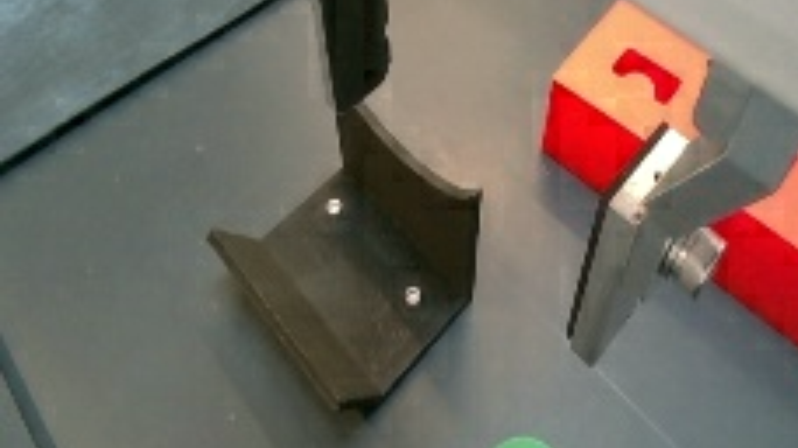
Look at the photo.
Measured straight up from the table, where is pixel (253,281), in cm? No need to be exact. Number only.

4

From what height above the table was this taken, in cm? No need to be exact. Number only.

28

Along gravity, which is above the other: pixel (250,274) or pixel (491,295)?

pixel (250,274)

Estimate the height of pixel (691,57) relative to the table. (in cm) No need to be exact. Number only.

5

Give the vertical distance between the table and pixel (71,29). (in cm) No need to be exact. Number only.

3

